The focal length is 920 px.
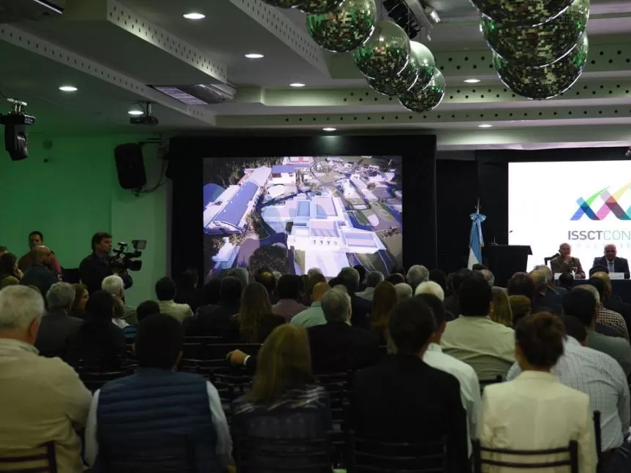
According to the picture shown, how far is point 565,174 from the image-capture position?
16.1 metres

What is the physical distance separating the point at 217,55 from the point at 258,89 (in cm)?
263

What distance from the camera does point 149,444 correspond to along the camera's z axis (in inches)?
131

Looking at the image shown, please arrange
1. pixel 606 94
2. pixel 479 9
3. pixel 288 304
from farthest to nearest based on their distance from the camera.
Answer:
pixel 606 94, pixel 288 304, pixel 479 9

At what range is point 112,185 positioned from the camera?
1514 centimetres

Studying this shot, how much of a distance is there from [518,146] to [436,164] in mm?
2515

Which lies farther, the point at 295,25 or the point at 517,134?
the point at 517,134

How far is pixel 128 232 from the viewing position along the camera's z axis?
15059 mm

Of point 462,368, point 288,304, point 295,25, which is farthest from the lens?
point 295,25

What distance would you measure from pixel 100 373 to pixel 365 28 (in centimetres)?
223

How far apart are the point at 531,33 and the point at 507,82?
3.28 ft

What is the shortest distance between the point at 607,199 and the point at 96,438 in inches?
543

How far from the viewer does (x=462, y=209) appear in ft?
59.0

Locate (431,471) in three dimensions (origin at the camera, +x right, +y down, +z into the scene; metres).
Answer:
(0.42, 0.86, 3.36)

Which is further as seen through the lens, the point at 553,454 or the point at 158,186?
the point at 158,186

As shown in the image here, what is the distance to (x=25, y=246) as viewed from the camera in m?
15.5

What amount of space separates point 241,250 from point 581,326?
10.5m

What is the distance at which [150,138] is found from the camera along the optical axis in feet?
49.0

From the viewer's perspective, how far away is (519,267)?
1435 cm

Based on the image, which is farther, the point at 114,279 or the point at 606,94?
the point at 606,94

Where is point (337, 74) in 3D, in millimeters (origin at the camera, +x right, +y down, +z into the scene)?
(266, -1973, 11203)

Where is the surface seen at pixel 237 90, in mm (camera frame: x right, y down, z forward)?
(-1038, -1939, 12225)

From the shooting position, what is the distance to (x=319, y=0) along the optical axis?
3.28 metres
